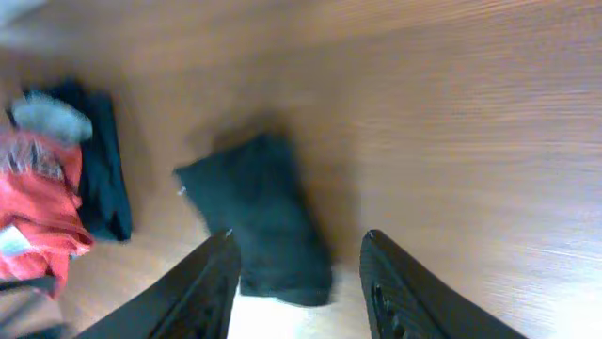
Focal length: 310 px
the dark cloth at <241, 184> horizontal side vs hand: Left.
the dark cloth at <241, 184> depth (from camera): 0.290 m.
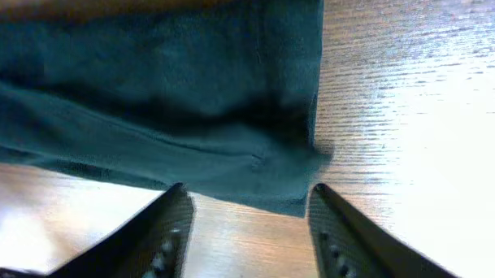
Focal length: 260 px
the dark cloth at <153, 100> horizontal side vs hand: Left.
the dark cloth at <153, 100> depth (from camera): 0.148 m.
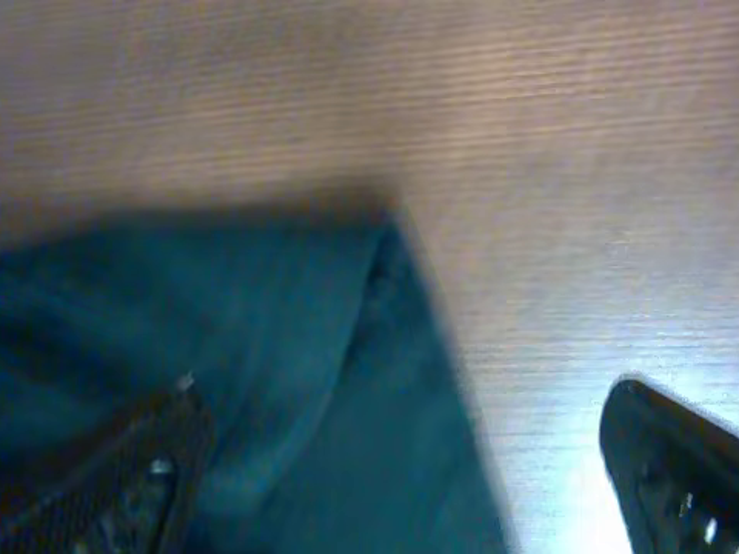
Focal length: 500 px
the dark cloth at <276, 308> horizontal side vs hand: Left.
the dark cloth at <276, 308> depth (from camera): 0.166 m.
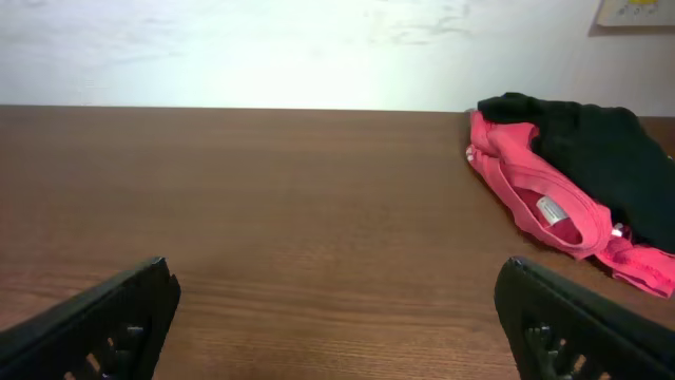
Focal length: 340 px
the dark cloth at <594, 143> horizontal side vs hand: Right.
the dark cloth at <594, 143> depth (from camera): 0.356 m.
